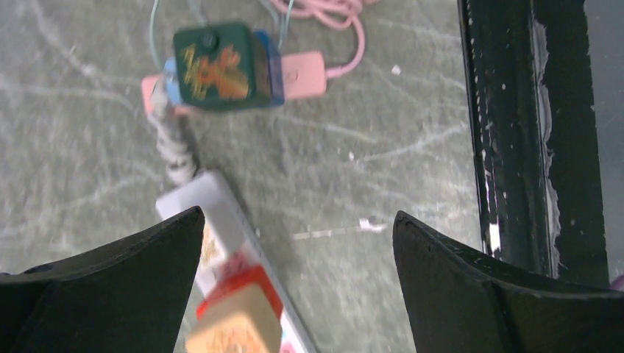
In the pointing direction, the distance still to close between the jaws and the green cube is 12.1 cm.
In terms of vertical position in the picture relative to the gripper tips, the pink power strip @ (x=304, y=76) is further up.
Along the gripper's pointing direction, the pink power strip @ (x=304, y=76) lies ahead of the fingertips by 21.1 cm.
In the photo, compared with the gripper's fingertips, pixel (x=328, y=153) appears higher.
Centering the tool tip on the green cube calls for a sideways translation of 5.7 cm left.
